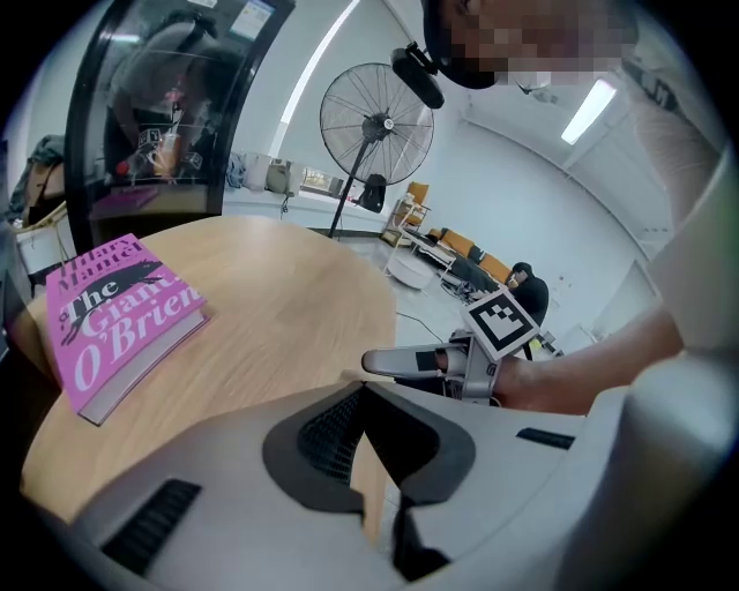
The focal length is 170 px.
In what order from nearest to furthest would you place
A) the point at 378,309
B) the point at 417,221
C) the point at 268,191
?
the point at 378,309
the point at 268,191
the point at 417,221

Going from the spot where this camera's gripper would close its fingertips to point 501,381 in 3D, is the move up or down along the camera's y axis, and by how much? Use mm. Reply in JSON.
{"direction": "down", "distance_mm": 25}

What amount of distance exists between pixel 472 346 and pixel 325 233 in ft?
6.141

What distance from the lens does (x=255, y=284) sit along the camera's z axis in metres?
0.235

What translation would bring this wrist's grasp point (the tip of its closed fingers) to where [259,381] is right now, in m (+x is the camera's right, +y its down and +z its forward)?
(-0.107, 0.028, 0.029)

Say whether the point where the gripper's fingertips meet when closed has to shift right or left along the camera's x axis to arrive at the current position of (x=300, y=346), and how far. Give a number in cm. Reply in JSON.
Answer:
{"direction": "left", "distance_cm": 8.1}

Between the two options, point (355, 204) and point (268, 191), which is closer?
point (268, 191)

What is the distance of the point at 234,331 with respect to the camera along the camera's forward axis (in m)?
0.166

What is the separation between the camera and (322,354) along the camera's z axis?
7.61 inches

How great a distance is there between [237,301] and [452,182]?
3537mm

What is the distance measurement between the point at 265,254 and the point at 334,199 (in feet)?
5.979

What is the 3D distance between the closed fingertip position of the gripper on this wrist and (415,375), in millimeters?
70

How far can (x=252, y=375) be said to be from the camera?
14.1 cm

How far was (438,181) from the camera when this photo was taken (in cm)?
267.5

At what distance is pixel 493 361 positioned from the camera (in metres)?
0.127

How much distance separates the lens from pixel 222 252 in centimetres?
25.7

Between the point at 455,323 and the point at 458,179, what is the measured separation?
265.2cm

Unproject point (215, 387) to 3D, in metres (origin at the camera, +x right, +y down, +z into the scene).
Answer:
(-0.132, 0.082, 0.115)

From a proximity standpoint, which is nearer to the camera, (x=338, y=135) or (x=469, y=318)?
(x=469, y=318)

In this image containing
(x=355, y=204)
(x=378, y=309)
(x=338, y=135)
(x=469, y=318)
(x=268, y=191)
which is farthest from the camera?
(x=355, y=204)

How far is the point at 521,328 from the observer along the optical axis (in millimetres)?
133

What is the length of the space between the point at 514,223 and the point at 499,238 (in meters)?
0.365

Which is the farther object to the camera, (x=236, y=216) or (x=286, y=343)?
(x=236, y=216)

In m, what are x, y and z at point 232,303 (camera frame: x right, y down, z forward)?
(-0.169, 0.010, 0.192)

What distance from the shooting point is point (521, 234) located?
7.269ft

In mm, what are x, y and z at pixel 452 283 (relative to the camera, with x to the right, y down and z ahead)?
(1221, -165, 2281)

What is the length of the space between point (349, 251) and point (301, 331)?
1.100 feet
